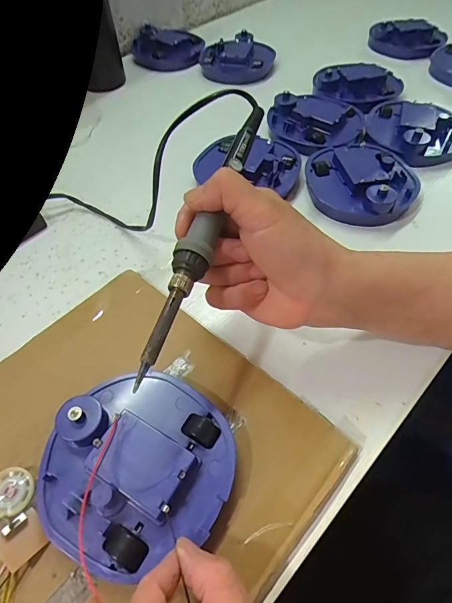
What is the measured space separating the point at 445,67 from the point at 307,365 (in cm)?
48.9

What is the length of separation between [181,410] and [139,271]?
5.59 inches

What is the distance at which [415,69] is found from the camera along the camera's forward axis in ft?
1.720

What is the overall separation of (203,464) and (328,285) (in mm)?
127

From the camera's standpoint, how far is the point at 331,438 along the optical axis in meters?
0.242

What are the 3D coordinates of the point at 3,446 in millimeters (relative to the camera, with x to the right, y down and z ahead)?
(-143, 93, 244)

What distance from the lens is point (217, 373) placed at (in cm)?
26.9

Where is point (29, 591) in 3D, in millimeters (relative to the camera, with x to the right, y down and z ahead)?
(-103, 152, 199)

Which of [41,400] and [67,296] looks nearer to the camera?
[41,400]

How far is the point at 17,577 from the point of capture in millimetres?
202

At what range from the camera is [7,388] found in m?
0.263

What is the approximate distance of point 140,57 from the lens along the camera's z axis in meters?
0.562

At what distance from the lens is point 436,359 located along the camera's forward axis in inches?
10.99

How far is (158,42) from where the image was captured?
55.2 cm

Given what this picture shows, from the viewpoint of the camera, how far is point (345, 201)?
14.20 inches

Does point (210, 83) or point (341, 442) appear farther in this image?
point (210, 83)

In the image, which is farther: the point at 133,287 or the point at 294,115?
the point at 294,115

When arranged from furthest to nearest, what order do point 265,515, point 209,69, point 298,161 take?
point 209,69 > point 298,161 > point 265,515

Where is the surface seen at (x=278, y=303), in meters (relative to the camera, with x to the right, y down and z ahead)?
(0.032, 0.001, 0.233)

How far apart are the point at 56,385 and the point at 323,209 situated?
276mm

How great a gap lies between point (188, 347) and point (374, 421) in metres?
0.139

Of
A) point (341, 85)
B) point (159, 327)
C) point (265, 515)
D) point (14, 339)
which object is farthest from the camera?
point (341, 85)

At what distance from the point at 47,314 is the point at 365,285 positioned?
0.244 meters
